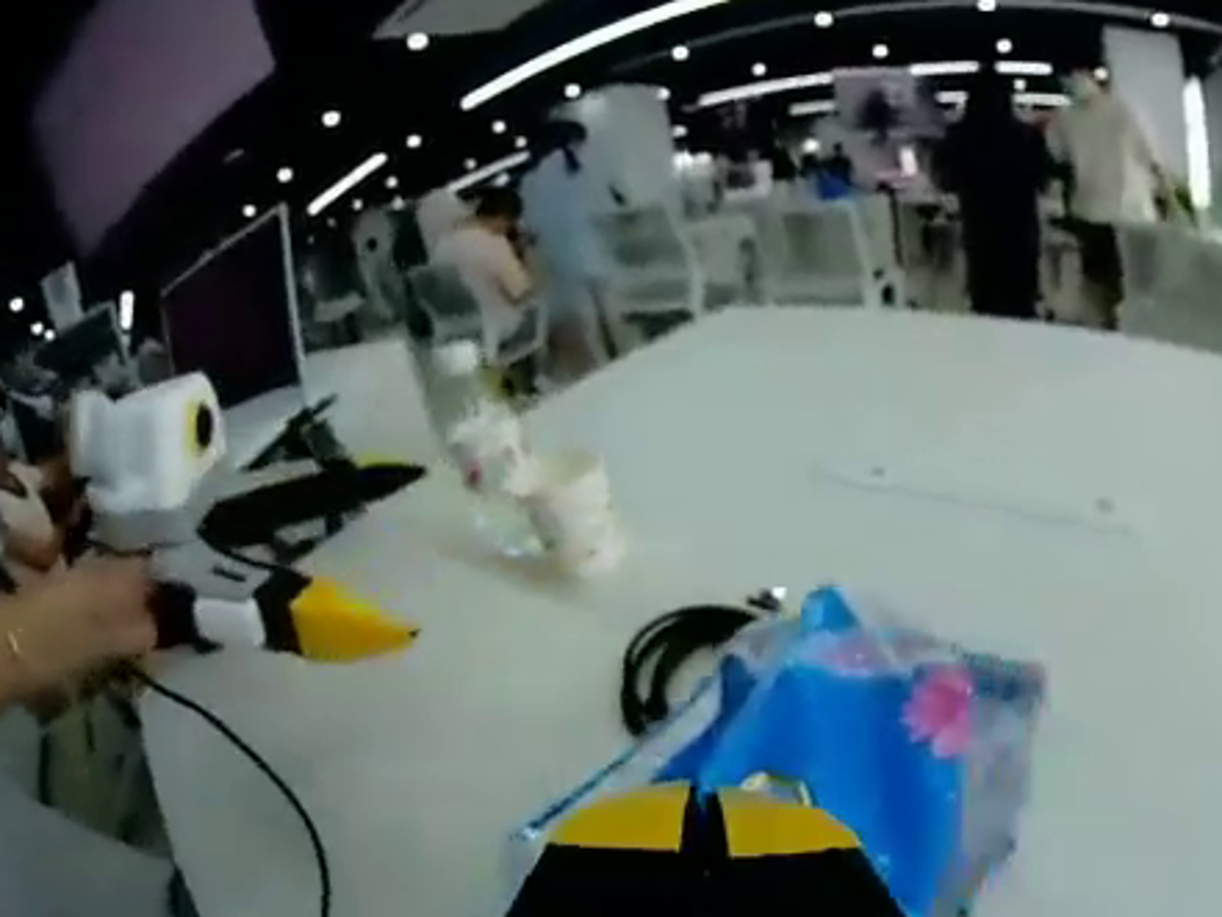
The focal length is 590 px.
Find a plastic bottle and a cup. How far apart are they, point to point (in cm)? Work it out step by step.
Plastic bottle: pixel (477, 425), depth ≈ 41.3 cm
Cup: pixel (569, 502), depth ≈ 39.2 cm
Offset across the image ≈ 9.8 cm
Depth offset = 41.3 − 39.2 = 2.1 cm
Distance = √(offset across the image² + depth offset²) = √(9.8² + 2.1²) = 10.0 cm
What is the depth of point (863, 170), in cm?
261.0
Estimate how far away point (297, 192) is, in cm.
360.7
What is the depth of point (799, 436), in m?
0.568
